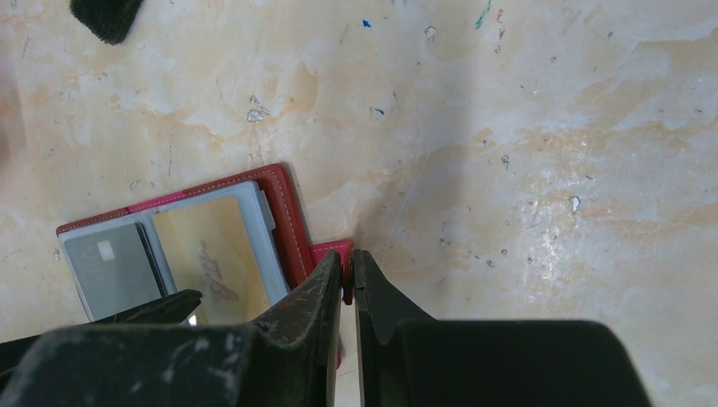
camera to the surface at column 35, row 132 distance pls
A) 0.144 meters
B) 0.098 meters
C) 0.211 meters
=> C
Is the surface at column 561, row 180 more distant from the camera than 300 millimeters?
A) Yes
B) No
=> B
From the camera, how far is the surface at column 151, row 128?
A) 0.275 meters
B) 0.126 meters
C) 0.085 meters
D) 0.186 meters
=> D
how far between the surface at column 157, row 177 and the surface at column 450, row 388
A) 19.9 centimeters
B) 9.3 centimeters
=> A
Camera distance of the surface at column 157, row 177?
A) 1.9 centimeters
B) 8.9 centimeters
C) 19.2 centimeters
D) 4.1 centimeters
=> C
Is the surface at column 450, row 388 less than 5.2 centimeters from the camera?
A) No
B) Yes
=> B
